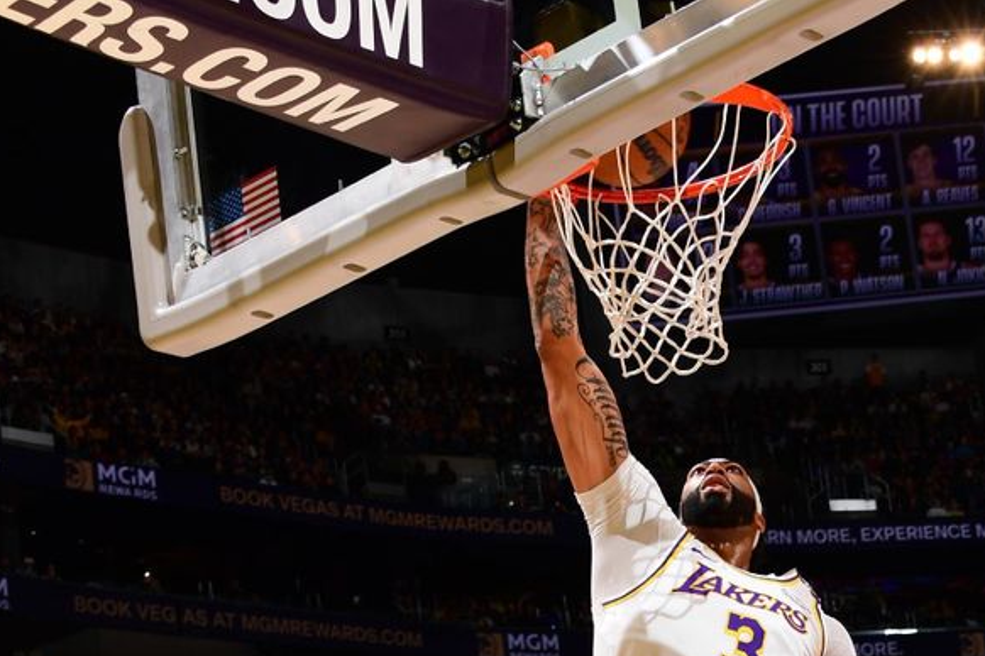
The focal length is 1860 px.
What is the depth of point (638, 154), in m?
5.69
